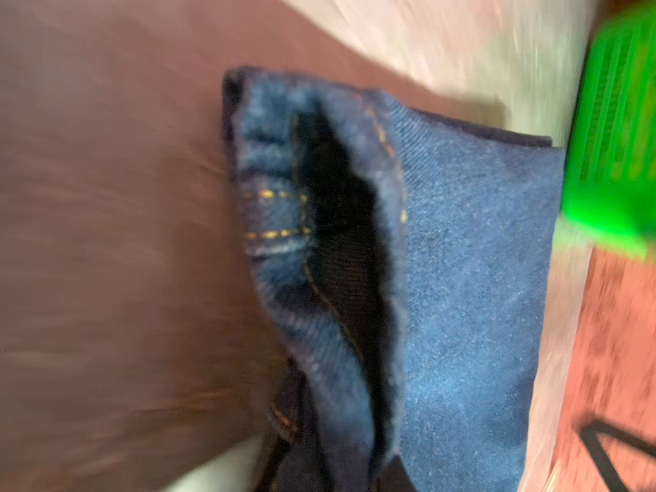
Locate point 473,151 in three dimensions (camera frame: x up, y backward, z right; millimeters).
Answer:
(31, -97, 52)

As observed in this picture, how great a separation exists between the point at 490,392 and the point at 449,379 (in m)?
0.043

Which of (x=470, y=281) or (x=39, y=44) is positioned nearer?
(x=39, y=44)

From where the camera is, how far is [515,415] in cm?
16.8

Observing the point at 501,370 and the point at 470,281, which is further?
the point at 501,370

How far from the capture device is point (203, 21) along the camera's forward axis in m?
0.067

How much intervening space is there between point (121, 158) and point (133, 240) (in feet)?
0.058

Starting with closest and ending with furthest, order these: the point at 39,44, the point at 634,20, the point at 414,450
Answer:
the point at 39,44 → the point at 414,450 → the point at 634,20

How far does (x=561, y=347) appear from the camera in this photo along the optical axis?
43.5 cm

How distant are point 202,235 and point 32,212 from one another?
1.25 inches

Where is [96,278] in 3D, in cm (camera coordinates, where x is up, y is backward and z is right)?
(-0.7, -6.3, -5.2)

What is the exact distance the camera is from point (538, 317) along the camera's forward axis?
0.537 ft

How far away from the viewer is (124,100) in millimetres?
61

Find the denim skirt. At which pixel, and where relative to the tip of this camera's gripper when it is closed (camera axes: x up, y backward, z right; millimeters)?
(473,255), offset (47, -13, 56)

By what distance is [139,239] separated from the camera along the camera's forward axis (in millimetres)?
67

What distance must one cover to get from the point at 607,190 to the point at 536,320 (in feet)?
0.657

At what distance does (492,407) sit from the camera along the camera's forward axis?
5.88 inches

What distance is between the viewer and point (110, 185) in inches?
2.43
